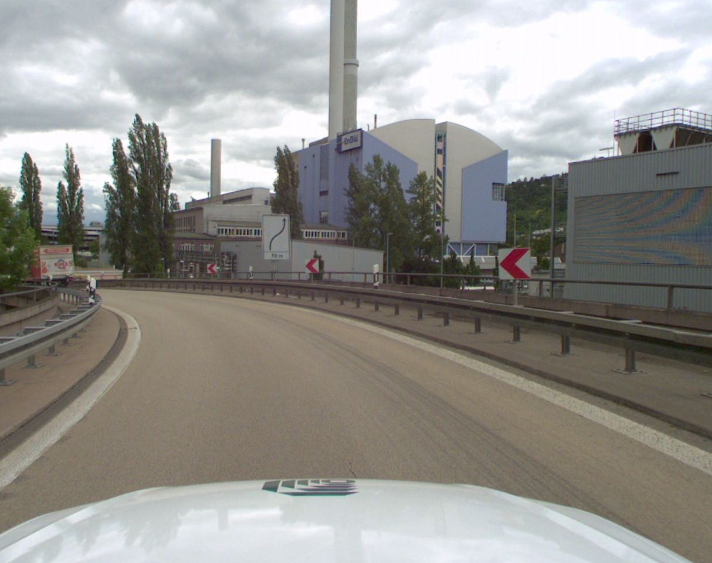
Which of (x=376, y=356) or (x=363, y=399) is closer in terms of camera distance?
(x=363, y=399)

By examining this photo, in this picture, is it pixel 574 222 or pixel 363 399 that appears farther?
pixel 574 222

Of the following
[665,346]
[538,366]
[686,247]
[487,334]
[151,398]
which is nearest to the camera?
[665,346]

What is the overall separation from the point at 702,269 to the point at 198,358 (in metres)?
37.8

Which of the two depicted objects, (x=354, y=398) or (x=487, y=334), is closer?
(x=354, y=398)

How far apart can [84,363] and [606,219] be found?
138 ft

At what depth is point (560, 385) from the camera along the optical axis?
6828 millimetres

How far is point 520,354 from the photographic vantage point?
27.9ft

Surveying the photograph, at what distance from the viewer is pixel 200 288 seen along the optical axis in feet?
115

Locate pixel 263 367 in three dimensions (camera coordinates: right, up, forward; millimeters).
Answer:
(-1446, -1289, 8563)

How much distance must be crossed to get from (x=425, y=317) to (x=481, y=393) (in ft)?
24.3

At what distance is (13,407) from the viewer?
238 inches

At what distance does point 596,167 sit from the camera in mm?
44464

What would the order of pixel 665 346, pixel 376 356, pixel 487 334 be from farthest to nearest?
pixel 487 334 > pixel 376 356 > pixel 665 346

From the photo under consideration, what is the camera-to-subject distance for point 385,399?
6352 millimetres

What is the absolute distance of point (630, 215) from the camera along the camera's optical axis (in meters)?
42.4

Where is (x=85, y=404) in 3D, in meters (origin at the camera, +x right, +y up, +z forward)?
(-3.21, -1.43, 6.48)

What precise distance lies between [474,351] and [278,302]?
13.4m

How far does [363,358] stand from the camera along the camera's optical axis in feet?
29.8

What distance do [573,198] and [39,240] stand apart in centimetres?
3958

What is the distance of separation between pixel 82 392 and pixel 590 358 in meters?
6.75

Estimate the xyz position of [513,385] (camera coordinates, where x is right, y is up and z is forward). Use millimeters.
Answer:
(1786, -1192, 6862)

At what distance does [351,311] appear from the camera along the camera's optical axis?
1621cm
